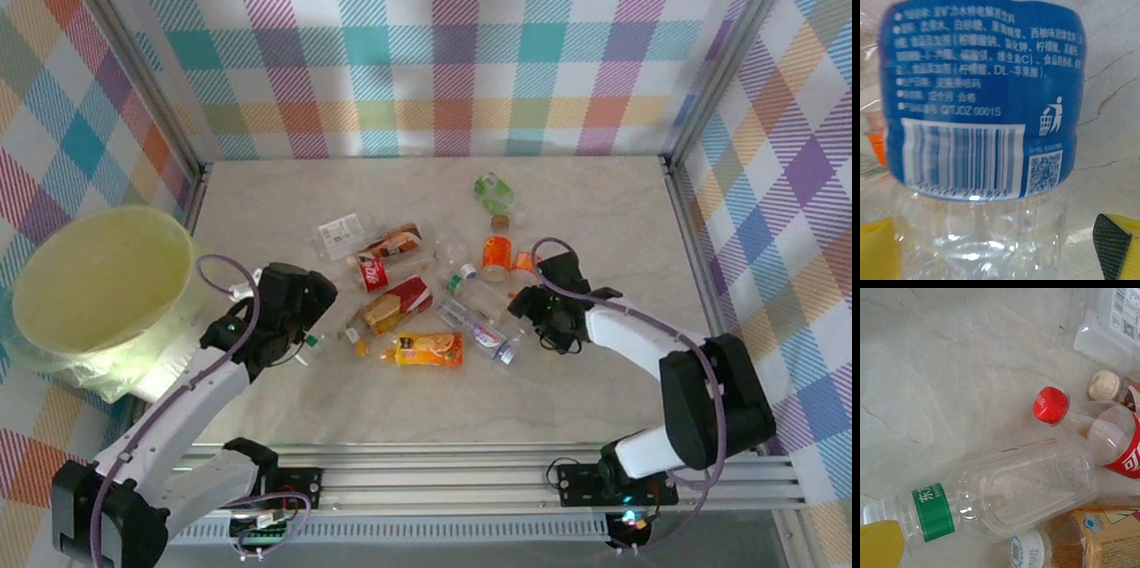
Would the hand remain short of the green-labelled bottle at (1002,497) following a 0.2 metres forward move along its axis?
nope
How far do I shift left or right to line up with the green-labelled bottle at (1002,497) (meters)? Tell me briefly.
For the green-labelled bottle at (1002,497): 0.020 metres left.
